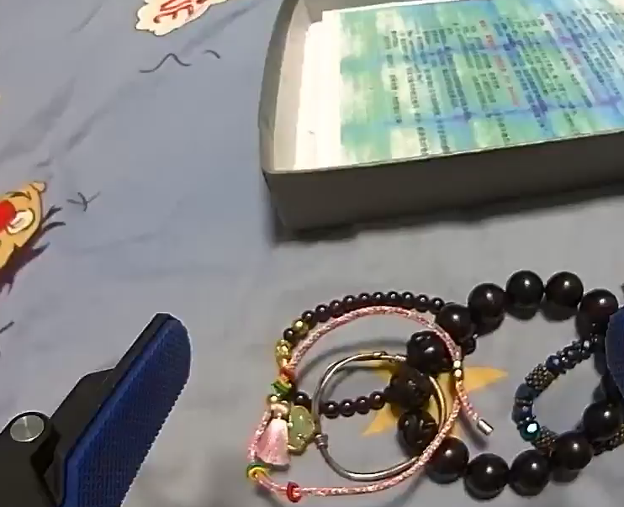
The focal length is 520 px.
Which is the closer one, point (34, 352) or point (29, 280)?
point (34, 352)

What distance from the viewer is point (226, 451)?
178 millimetres

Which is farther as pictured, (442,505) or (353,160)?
(353,160)

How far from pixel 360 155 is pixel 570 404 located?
0.487ft

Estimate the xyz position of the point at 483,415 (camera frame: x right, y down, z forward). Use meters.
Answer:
(0.058, 0.059, 0.171)

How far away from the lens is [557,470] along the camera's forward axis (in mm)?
153

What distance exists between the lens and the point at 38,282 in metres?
0.231

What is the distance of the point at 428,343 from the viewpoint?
174mm

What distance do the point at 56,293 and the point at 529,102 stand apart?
0.255 metres

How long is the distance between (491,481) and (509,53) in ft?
0.767

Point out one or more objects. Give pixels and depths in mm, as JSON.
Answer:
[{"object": "jewelry", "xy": [481, 372], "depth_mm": 178}, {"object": "bedspread", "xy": [61, 121], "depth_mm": 318}, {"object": "printed sheet", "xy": [532, 71], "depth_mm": 257}]

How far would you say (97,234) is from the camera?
0.251m

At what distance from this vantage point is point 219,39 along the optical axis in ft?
1.104

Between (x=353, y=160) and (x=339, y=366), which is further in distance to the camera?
(x=353, y=160)

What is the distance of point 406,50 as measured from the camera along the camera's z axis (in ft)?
0.956

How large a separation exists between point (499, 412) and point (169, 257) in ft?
0.509

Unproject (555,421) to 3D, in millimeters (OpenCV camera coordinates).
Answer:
(83, 63, 163)

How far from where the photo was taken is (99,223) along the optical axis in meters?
0.255
